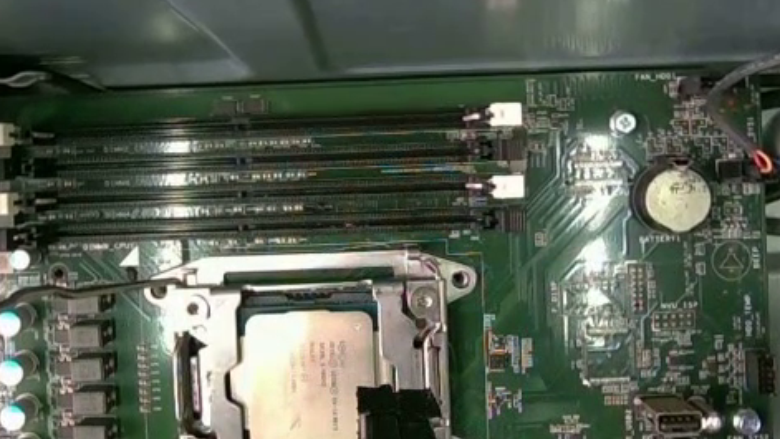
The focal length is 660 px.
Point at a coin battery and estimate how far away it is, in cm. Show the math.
Pixel: (674, 194)
Opposite edges: (643, 169), (698, 224)
Span in pixels = sqrt((698 - 643)^2 + (224 - 169)^2) = 78 px
Actual span: about 2.3 cm
Distance from the camera = focal length * actual span / span in pixels = 660 * 2.3 / 78 = 19.5 cm
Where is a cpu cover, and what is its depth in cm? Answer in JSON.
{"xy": [308, 289], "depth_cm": 20.1}
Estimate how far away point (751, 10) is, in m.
0.134
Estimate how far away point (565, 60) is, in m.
0.182
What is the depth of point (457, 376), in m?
0.203
